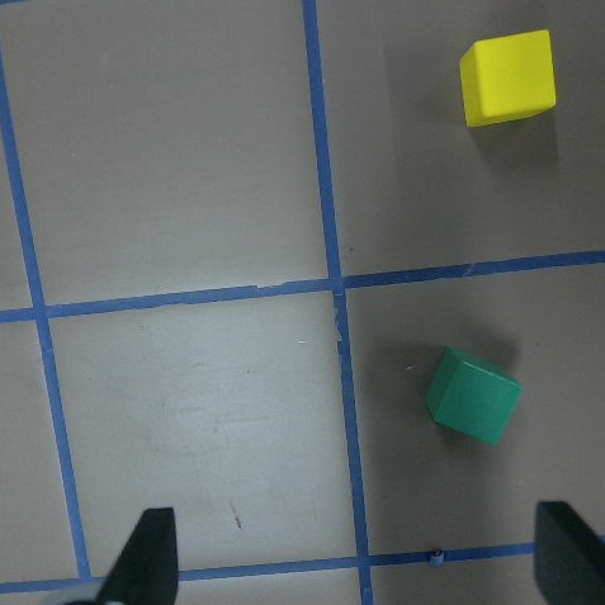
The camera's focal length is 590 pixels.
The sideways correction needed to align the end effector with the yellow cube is 0.119 meters to the right.
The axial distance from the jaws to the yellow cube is 0.252 meters.
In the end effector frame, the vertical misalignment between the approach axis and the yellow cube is 0.185 meters up.
